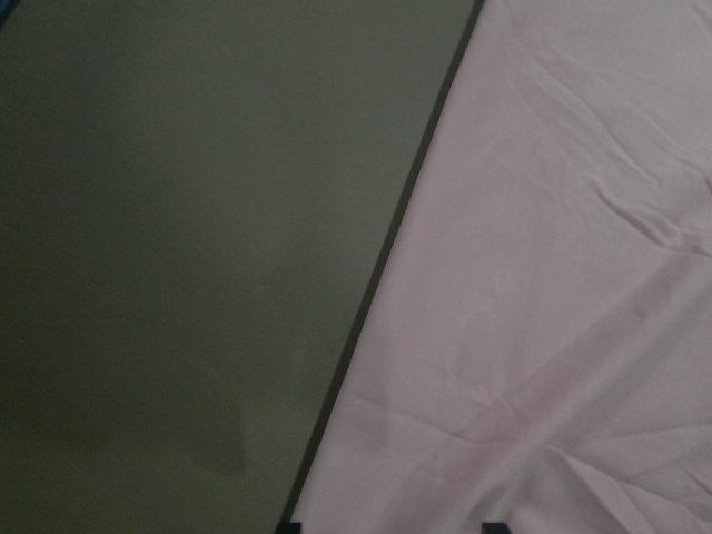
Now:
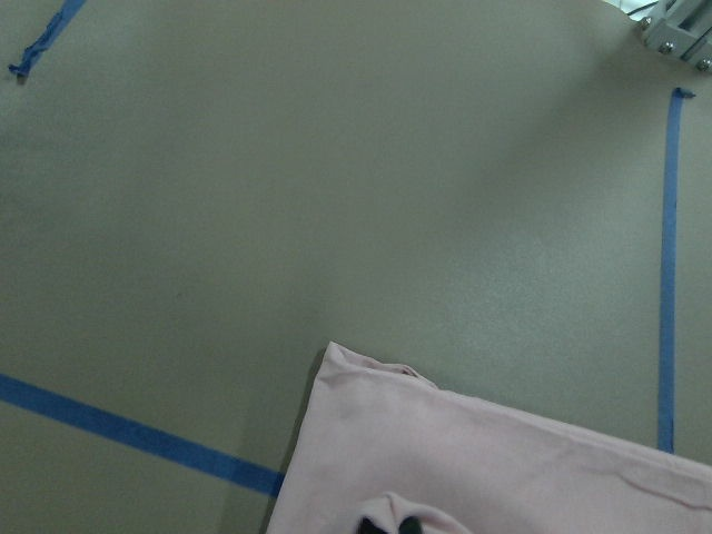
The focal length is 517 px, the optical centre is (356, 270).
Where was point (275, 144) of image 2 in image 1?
out of view
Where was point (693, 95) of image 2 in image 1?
out of view
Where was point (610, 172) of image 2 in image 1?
out of view
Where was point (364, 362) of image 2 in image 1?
out of view
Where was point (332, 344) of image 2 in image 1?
out of view
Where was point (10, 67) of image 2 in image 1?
out of view
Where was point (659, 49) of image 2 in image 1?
out of view
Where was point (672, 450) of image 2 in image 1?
out of view
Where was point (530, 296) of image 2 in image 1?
out of view
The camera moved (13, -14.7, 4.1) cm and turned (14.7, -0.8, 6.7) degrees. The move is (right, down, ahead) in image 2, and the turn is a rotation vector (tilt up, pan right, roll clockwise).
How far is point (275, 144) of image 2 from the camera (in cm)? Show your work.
Same point in image 1: out of view, so can't triangulate
Estimated depth ≈ 30.3 cm
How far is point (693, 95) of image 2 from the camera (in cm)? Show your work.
Same point in image 1: out of view, so can't triangulate
Estimated depth ≈ 39.1 cm
